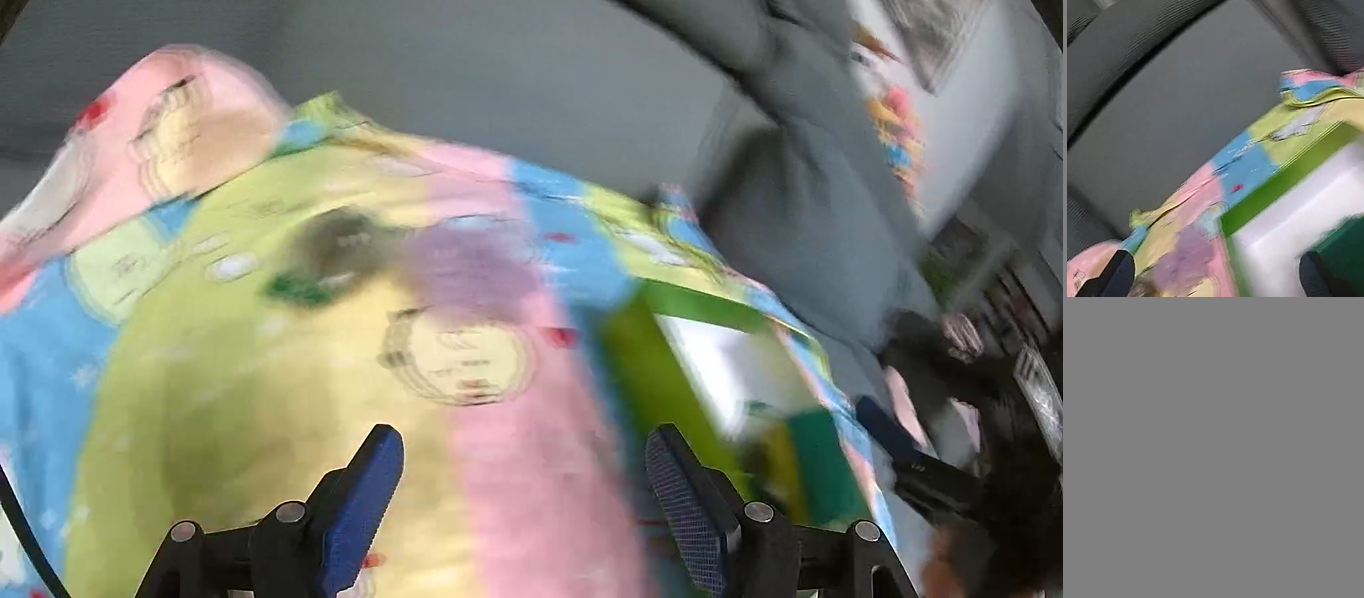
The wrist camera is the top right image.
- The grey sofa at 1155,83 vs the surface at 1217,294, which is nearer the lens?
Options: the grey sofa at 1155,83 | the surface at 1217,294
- the surface at 1217,294
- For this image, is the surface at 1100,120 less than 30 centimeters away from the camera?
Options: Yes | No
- No
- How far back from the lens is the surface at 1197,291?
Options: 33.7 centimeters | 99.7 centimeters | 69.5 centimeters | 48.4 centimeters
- 33.7 centimeters
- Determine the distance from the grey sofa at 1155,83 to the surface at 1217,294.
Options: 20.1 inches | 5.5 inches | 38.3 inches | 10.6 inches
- 20.1 inches
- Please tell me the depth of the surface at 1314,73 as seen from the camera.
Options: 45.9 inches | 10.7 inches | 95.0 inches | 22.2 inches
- 22.2 inches
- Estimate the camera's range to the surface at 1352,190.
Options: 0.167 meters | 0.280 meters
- 0.280 meters
